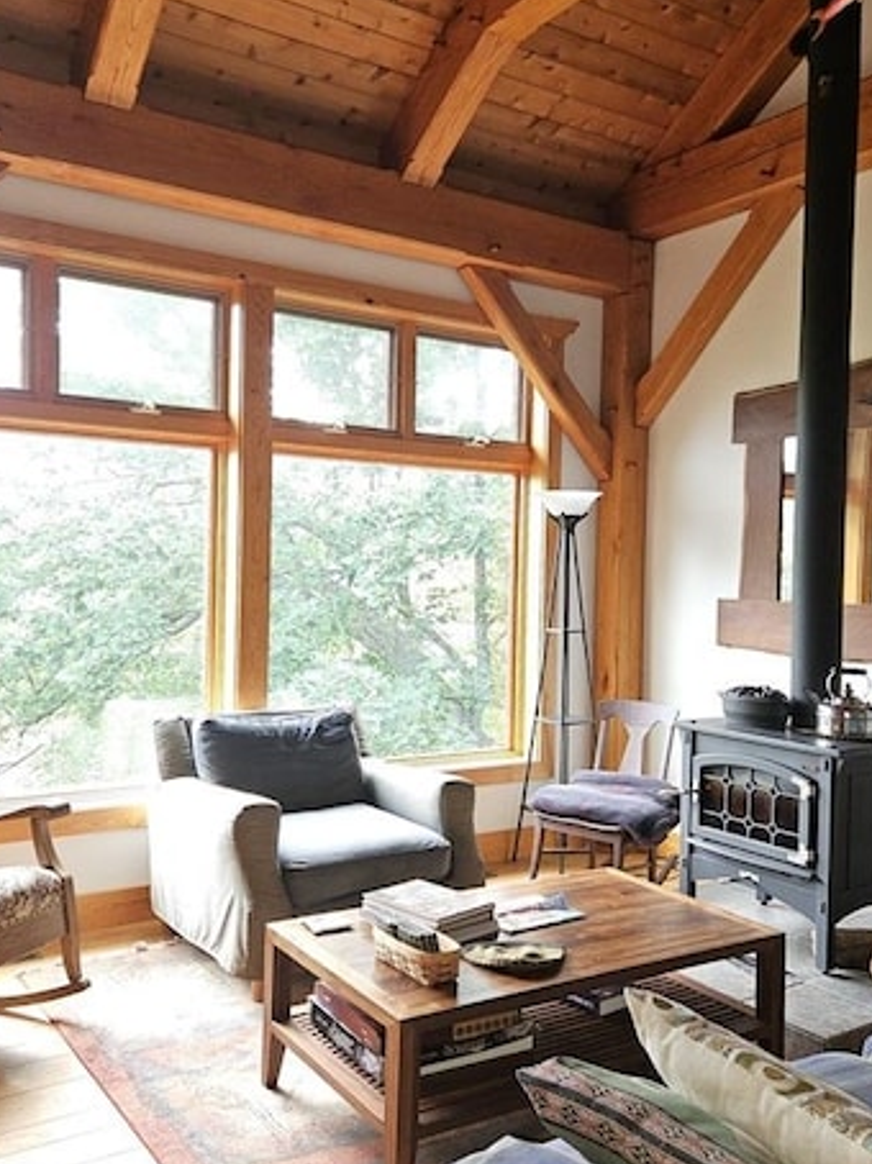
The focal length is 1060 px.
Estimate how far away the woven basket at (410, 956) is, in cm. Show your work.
Opposite edges: (373, 949), (461, 960)
Physical size ≈ 19.4 cm
Apparent size = √((461 - 373)² + (960 - 949)²) = 89 px
Distance = focal length · physical size / apparent size = 1060 · 19.4 / 89 = 231.1 cm
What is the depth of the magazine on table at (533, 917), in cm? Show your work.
Opposite edges: (498, 930), (582, 911)
Physical size ≈ 23.0 cm
Apparent size = √((582 - 498)² + (930 - 911)²) = 86 px
Distance = focal length · physical size / apparent size = 1060 · 23.0 / 86 = 283.5 cm
